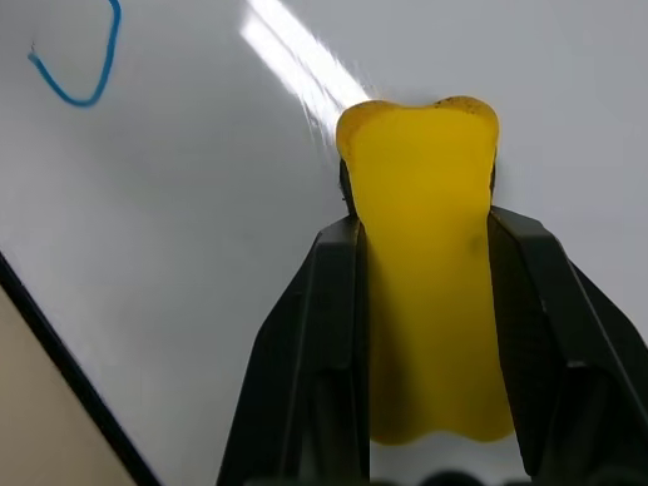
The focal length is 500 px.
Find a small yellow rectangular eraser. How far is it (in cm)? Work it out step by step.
Location: (425, 262)
Opposite edges: (416, 107), (431, 431)
Span in the image = √((431 - 416)² + (431 - 107)²) = 324 px
Actual span ≈ 6.3 cm
Distance from the camera = focal length · actual span / span in the image = 500 · 6.3 / 324 = 9.7 cm
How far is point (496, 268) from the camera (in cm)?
9.0
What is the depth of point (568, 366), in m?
0.062
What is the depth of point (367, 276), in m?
0.092
